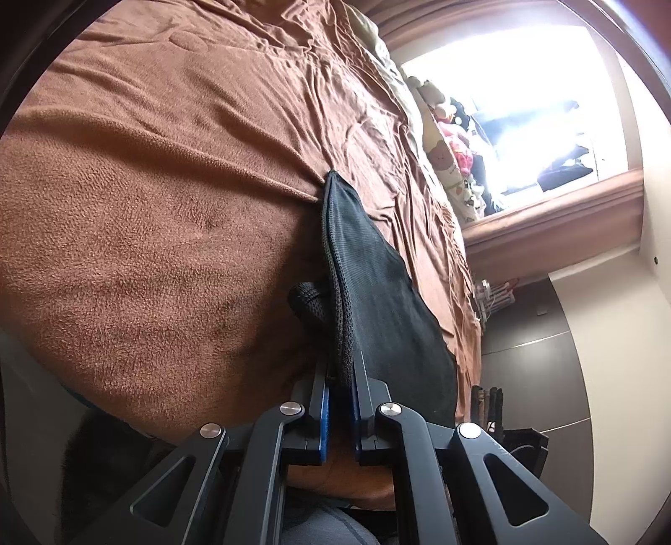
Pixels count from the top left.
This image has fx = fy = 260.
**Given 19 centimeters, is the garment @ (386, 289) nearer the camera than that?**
no

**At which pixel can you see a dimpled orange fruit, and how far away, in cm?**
I can't spot any dimpled orange fruit.

